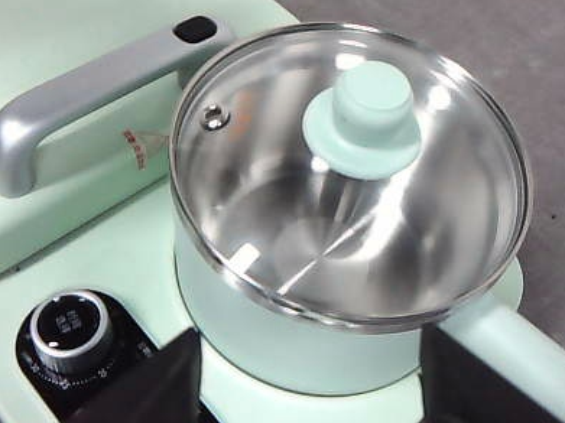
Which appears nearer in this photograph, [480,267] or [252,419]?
[480,267]

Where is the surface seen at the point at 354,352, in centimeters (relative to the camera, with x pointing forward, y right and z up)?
(26.5, 2.9, -5.7)

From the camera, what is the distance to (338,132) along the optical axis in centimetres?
25.2

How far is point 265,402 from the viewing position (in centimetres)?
30.7

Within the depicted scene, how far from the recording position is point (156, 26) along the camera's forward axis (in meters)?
0.385

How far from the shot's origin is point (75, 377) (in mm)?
300

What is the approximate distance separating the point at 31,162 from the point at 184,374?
0.226 metres

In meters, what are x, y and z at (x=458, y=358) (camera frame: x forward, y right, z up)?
(0.105, 0.028, -0.024)

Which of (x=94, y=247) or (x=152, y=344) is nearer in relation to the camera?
(x=152, y=344)

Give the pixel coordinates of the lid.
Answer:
(350, 176)

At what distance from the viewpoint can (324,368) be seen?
28.1cm

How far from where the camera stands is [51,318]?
0.296 m

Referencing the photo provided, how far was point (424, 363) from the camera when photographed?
11.3 cm

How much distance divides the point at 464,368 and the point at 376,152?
6.25 inches

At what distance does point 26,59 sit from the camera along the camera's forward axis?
0.359 m

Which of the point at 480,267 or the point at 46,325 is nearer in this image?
the point at 480,267

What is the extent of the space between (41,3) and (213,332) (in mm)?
223

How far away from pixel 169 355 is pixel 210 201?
0.177m
